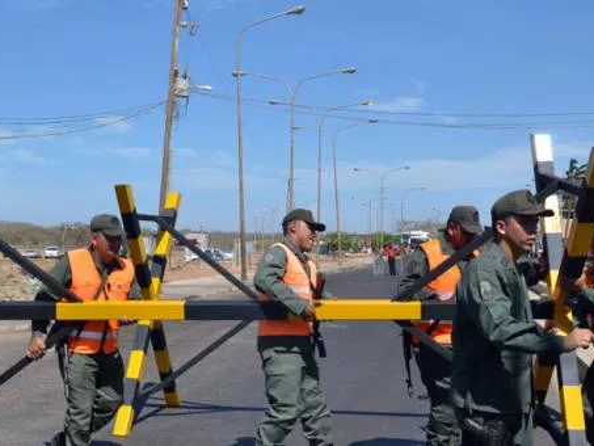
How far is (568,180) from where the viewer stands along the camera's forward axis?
509 centimetres

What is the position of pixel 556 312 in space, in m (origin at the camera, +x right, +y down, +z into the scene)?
(1.46, 0.51, 4.94)

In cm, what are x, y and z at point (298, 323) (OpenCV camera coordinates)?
(1, 65, 556)

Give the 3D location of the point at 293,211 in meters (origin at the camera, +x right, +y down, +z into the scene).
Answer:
(-0.03, -0.07, 5.80)

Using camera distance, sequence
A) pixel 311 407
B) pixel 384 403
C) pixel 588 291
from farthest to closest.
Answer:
1. pixel 384 403
2. pixel 311 407
3. pixel 588 291

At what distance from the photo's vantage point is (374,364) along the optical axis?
1129 cm

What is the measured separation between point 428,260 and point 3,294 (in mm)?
20130

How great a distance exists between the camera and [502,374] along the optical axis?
3.80 metres

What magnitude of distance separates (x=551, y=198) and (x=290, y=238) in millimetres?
1676

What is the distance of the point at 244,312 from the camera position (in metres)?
5.46

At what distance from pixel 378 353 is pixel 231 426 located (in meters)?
5.46

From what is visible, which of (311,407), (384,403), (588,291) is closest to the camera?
(588,291)

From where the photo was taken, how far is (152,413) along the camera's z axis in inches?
304

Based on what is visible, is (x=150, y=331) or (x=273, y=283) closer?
(x=273, y=283)

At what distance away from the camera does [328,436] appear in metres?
5.66

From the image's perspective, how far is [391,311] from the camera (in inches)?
212

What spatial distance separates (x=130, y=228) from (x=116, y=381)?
3.49ft

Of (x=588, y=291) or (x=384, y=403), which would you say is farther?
(x=384, y=403)

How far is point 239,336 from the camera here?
14704 millimetres

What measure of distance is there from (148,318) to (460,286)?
239 cm

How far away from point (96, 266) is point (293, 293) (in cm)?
153

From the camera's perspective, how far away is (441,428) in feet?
17.9
